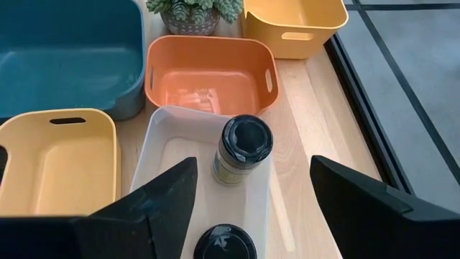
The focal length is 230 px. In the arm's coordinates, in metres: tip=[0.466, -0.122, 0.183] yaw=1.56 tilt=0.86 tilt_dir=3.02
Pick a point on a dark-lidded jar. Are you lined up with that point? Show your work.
Dark-lidded jar: pixel (244, 147)
Spot straight below the gripper: (218, 218)
Error right in the picture ~ 0.011 m
Error up in the picture ~ 0.043 m
Picture right, in the arm's axes = (cos(yaw), sin(yaw)) = (cos(1.56), sin(1.56)) = (0.011, 1.000)
Picture up, in the arm's axes = (-sin(yaw), cos(yaw)) = (-1.000, 0.011)
Move = error right * picture right + error up * picture up = 0.011 * (0.011, 1.000) + 0.043 * (-1.000, 0.011) = (-0.043, 0.011) m
New position = tip + move = (0.466, -0.122) + (-0.043, 0.011) = (0.423, -0.111) m
Distance to move = sqrt((-0.043)**2 + 0.011**2) = 0.044 m
Lined up (within 0.02 m)? 0.044 >= 0.02, so no
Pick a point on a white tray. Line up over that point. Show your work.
White tray: pixel (162, 144)
Spot straight below the gripper: (218, 218)
Error right in the picture ~ -0.073 m
Error up in the picture ~ 0.082 m
Picture right, in the arm's axes = (cos(yaw), sin(yaw)) = (cos(1.56), sin(1.56)) = (0.011, 1.000)
Picture up, in the arm's axes = (-sin(yaw), cos(yaw)) = (-1.000, 0.011)
Move = error right * picture right + error up * picture up = -0.073 * (0.011, 1.000) + 0.082 * (-1.000, 0.011) = (-0.083, -0.072) m
New position = tip + move = (0.466, -0.122) + (-0.083, -0.072) = (0.383, -0.194) m
Distance to move = sqrt((-0.083)**2 + (-0.072)**2) = 0.110 m
Lined up to begin with (within 0.02 m)? 0.110 >= 0.02, so no
